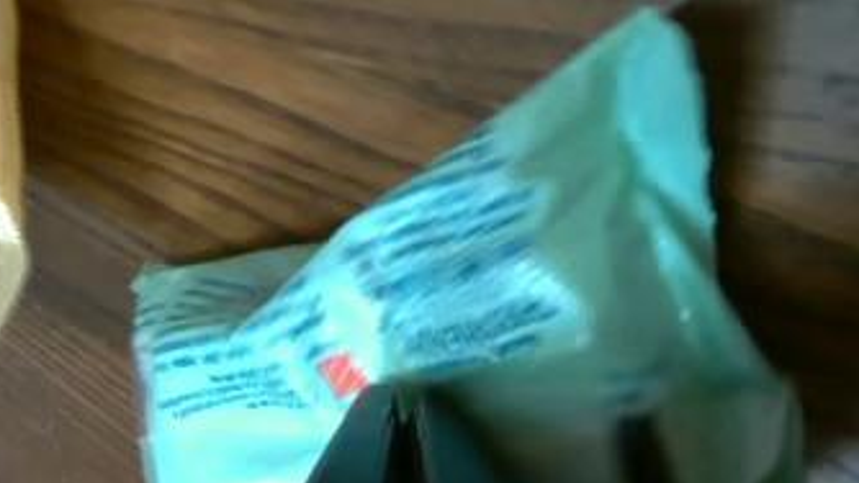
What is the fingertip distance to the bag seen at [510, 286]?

approx. 2.3 cm

